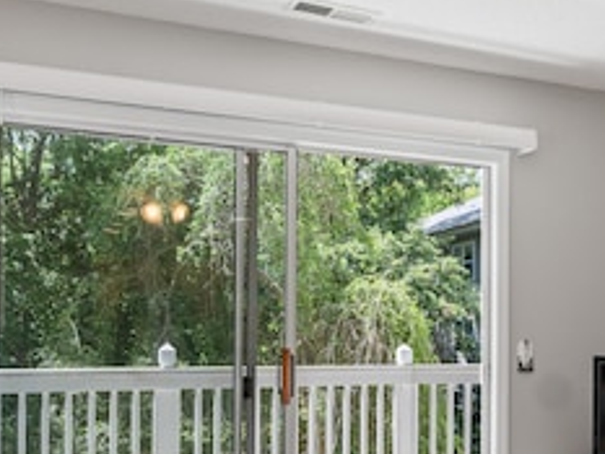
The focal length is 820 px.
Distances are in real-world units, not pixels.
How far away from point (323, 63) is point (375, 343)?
2013mm

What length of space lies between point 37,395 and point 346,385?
1.94 m

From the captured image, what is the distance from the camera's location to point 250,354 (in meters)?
3.37

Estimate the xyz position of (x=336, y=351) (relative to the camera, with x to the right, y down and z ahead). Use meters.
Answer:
(0.21, 0.75, 4.84)

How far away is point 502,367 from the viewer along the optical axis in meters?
3.67

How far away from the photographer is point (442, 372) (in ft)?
16.1

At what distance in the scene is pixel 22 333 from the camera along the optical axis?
10.5 ft

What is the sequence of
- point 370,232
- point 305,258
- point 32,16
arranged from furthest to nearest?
point 370,232 → point 305,258 → point 32,16

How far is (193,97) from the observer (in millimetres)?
3265

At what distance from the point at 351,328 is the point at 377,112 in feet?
5.92

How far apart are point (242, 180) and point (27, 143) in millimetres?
813

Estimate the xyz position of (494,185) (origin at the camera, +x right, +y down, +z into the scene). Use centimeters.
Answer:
(91, -19, 380)

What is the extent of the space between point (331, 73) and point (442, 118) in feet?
1.76

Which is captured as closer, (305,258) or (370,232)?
(305,258)

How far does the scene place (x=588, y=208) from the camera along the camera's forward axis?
12.9 ft

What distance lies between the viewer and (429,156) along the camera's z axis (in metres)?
3.70

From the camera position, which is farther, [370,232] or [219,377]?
[370,232]

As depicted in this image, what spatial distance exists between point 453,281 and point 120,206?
2584 millimetres

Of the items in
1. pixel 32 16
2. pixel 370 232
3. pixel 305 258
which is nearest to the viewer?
pixel 32 16

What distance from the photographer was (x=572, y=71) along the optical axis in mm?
3751

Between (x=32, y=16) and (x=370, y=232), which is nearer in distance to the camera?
(x=32, y=16)

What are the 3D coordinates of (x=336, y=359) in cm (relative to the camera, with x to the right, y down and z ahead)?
(21, 80, 482)

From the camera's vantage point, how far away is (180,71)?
11.0 ft
